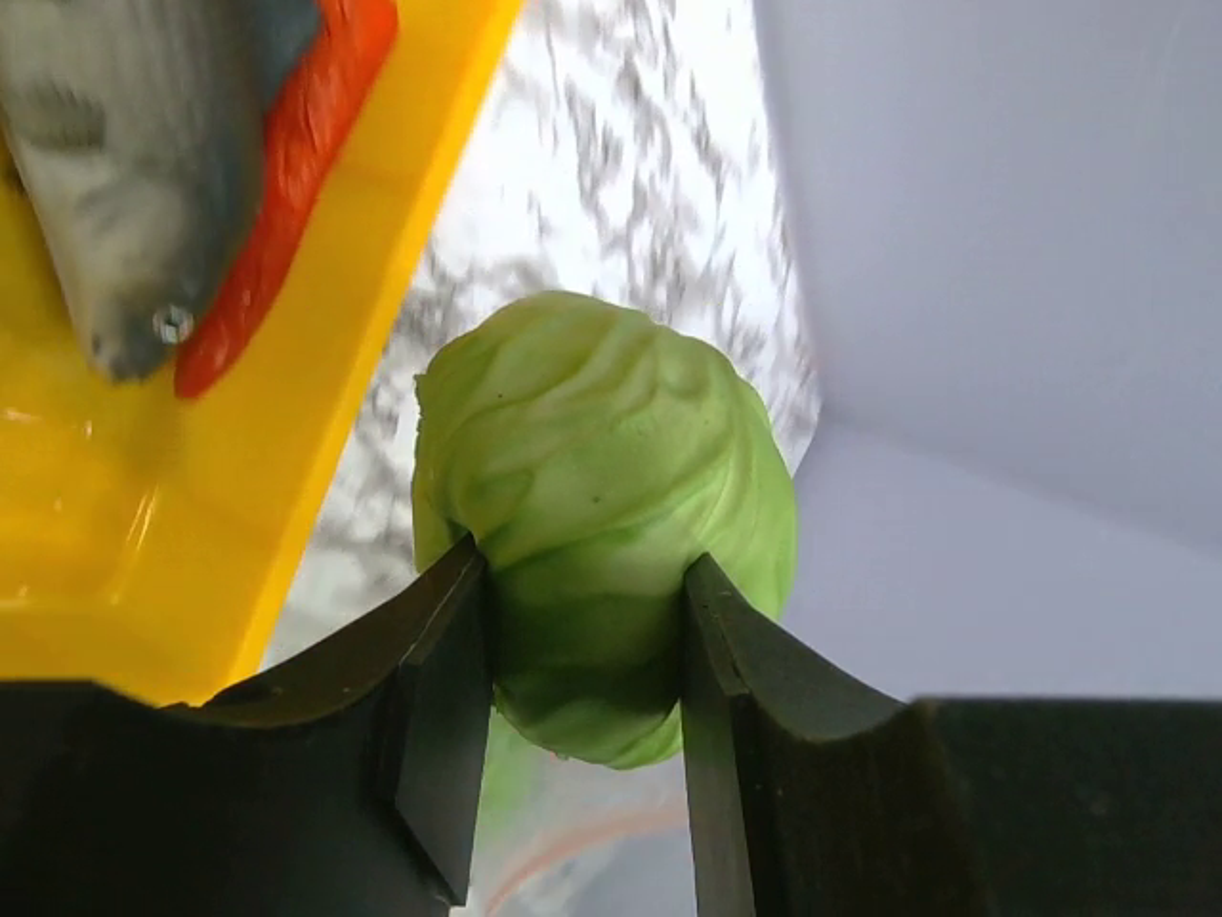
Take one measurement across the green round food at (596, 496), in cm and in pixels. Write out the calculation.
Actual size ≈ 9.3 cm
Edge pixels: (540, 295), (669, 757)
Size in the image = √((669 - 540)² + (757 - 295)²) = 480 px
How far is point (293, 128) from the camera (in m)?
0.221
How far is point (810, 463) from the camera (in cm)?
102.2
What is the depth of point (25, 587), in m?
0.233
